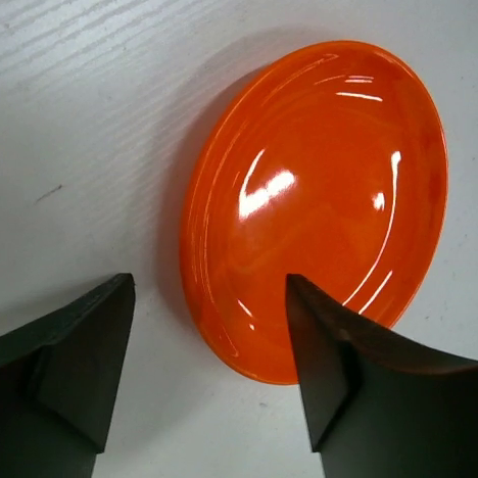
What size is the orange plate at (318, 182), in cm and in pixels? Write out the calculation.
Real span: about 14.5 cm
Edges: (235, 369), (392, 55)
Span in the image = sqrt((392 - 235)^2 + (369 - 55)^2) = 351 px
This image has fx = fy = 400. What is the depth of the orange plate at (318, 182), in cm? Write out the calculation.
Distance from the camera = focal length * real span / span in the image = 400 * 14.5 / 351 = 16.5 cm
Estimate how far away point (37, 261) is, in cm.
13.2
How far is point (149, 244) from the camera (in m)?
0.15
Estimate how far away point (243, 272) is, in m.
0.17
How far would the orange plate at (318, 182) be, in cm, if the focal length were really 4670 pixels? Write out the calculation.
Distance from the camera = focal length * real span / span in the image = 4670 * 14.5 / 351 = 192.9 cm
